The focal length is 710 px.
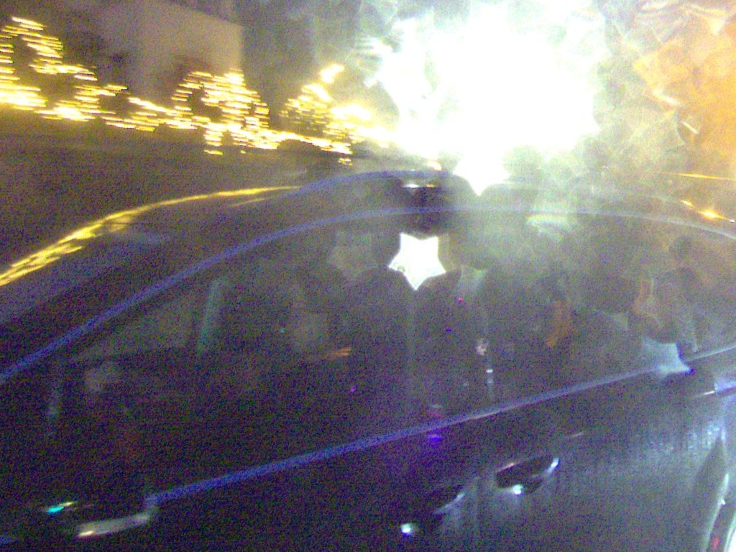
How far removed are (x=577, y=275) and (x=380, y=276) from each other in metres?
0.67

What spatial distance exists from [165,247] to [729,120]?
3291 inches

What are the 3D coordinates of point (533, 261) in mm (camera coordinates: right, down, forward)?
(538, -47, 2273)

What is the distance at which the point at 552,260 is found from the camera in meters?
2.11

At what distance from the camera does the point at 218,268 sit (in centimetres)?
155

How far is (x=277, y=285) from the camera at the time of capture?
3.11 meters

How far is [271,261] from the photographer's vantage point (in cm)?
160

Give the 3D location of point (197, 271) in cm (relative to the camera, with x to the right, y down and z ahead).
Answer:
(-35, -1, 155)

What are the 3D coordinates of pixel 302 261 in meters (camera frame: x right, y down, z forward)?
(-0.14, -0.03, 1.65)

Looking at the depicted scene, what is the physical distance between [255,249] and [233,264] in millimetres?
90

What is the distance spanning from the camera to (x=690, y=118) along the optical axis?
59510 millimetres

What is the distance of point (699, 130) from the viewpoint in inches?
2358

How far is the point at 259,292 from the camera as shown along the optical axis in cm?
305

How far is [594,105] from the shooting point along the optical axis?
204 feet

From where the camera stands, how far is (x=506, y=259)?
6.35 feet
